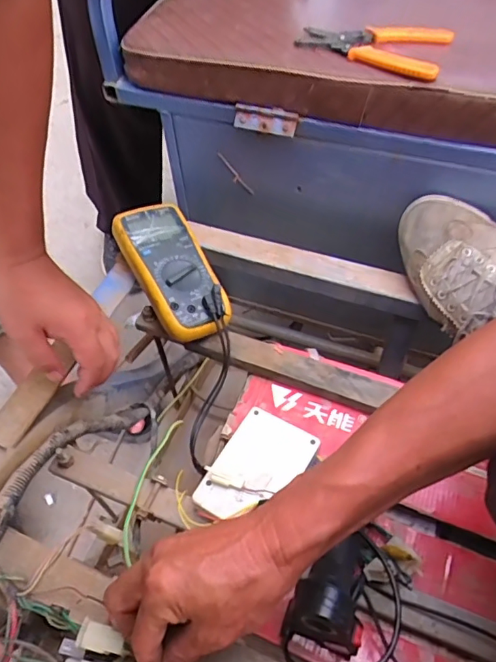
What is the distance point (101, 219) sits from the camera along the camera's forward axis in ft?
3.600

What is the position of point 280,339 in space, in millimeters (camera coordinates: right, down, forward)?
(52, 13, 793)

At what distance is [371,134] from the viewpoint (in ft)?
1.729

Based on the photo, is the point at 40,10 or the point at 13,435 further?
the point at 13,435

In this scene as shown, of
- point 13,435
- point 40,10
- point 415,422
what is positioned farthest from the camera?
point 13,435

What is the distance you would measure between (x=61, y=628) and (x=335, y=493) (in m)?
0.253

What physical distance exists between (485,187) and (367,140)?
13.5cm

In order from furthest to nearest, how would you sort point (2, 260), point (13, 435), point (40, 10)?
point (13, 435)
point (2, 260)
point (40, 10)

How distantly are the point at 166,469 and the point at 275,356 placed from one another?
27.2 cm

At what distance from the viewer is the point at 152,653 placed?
335 mm

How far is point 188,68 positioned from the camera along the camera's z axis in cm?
55.2

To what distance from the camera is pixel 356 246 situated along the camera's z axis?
2.230 ft

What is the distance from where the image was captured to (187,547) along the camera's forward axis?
1.115 feet

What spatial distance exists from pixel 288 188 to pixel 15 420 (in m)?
0.410

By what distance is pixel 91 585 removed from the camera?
41.1 cm

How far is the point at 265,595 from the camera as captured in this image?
12.50 inches

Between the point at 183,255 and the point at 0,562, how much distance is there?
0.352m

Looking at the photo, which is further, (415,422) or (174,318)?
(174,318)

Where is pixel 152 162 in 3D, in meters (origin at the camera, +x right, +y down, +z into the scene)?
(-0.184, -0.324, 0.960)

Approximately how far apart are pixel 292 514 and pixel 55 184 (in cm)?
128.3

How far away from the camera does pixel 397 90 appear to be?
486mm

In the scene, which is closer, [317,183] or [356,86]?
[356,86]

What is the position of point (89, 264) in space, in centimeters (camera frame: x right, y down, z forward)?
(-39.1, -16.3, 123.1)
